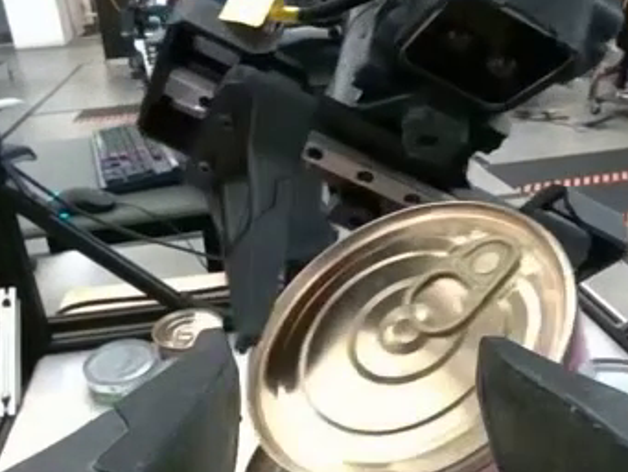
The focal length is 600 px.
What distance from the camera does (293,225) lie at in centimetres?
18.5

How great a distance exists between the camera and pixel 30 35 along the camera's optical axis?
5.517m

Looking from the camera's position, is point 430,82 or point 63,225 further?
point 63,225

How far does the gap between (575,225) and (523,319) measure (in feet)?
0.304

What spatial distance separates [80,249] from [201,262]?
0.355 m

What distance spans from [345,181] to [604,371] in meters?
0.152

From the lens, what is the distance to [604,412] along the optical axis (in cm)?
7.2

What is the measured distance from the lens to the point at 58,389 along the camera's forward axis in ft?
2.336

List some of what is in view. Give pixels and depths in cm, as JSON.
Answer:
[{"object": "gold lid", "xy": [418, 336], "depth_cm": 14.9}]

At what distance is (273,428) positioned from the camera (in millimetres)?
145

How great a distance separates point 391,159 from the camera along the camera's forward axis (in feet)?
0.719

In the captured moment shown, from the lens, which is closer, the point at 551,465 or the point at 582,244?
the point at 551,465

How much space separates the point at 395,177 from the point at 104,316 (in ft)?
2.309

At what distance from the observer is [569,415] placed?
7.3 centimetres

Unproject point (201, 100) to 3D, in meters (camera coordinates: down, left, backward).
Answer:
(-0.046, 0.039, -0.205)

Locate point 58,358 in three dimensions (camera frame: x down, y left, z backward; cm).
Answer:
(16.2, 33.8, -77.0)

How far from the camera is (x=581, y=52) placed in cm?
18.0

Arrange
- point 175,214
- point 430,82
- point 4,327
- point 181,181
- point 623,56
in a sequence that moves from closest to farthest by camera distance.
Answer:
point 430,82, point 4,327, point 175,214, point 181,181, point 623,56
